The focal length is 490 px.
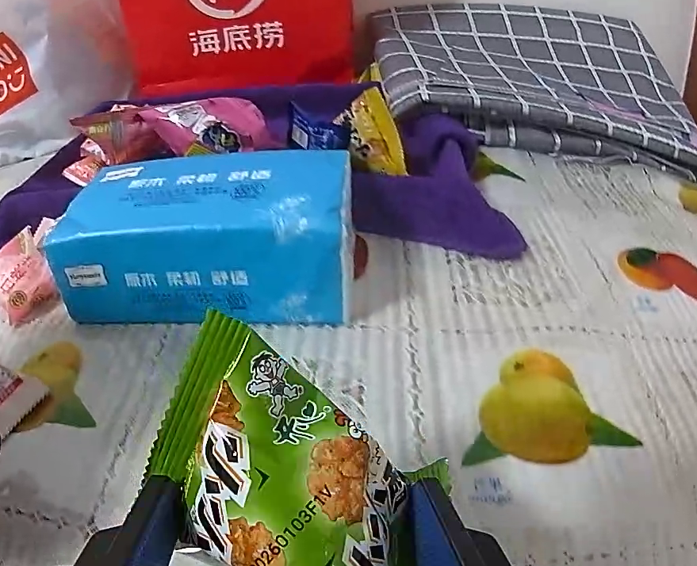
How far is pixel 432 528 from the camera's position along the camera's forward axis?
0.089 metres

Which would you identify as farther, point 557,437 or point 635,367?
point 635,367

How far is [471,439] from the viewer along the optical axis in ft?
0.612

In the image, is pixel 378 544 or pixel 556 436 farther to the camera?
pixel 556 436

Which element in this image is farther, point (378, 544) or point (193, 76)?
point (193, 76)

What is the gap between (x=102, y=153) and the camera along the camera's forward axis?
36.5 cm

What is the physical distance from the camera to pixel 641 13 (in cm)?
47.8

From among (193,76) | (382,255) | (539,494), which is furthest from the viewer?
(193,76)

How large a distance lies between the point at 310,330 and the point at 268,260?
4.2 cm

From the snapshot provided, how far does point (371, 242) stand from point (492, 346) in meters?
0.105

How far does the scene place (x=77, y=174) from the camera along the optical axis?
1.197ft

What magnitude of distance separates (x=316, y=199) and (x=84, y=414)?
148mm

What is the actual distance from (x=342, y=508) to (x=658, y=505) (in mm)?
153

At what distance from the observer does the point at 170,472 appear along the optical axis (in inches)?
3.77

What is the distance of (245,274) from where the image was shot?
22.6 cm

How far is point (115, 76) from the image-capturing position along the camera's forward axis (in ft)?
1.537

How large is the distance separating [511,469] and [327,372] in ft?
0.301

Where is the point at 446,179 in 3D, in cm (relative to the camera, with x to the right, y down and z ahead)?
(5.9, -6.3, 28.8)

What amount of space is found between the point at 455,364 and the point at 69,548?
185 mm

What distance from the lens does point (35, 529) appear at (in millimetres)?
148

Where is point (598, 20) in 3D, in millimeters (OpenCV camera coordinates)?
(309, -331, 478)

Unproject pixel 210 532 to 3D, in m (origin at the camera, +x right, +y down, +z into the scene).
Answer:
(-0.027, 0.050, 0.086)

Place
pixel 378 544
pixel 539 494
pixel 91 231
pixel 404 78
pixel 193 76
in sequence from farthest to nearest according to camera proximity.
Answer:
pixel 193 76, pixel 404 78, pixel 91 231, pixel 539 494, pixel 378 544
